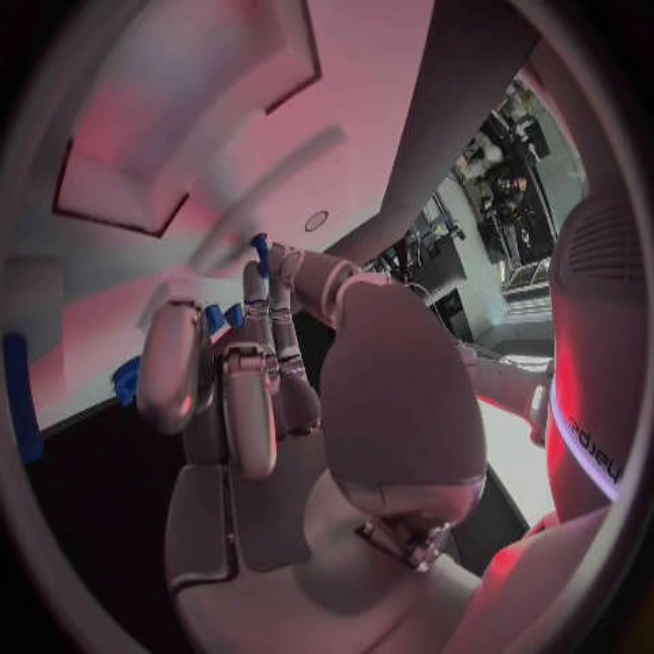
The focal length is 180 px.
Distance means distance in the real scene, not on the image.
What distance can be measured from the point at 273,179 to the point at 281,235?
0.048 meters

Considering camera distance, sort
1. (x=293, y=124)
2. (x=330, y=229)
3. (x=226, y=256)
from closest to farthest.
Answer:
(x=293, y=124)
(x=226, y=256)
(x=330, y=229)

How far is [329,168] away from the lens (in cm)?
9.6

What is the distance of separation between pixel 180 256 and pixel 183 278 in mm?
20

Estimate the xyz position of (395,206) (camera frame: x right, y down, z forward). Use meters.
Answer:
(0.114, -0.149, 0.250)

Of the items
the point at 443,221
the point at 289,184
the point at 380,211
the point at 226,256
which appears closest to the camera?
the point at 289,184

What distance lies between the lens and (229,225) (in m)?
0.088

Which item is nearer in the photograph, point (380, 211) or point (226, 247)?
point (226, 247)

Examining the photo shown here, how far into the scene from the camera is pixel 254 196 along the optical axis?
0.270 ft

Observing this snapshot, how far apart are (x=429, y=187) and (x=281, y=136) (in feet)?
0.974

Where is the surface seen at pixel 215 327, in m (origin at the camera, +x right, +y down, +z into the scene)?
(-0.095, 0.001, 0.147)

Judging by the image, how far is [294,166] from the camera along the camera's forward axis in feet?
0.262

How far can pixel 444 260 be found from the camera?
1.237 metres

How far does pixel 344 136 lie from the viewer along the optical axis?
3.14 inches

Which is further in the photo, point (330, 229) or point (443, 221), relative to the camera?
point (443, 221)

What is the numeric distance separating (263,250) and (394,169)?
0.139m

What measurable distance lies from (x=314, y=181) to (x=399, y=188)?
0.512 ft

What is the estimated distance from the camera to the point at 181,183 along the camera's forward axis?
0.043 meters

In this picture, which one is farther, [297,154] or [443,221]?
[443,221]

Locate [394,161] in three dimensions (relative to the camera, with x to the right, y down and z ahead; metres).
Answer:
(0.064, -0.117, 0.131)

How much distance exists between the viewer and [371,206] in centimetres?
19.2

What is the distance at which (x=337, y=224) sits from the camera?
7.00 inches

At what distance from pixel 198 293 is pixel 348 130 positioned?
0.137 meters
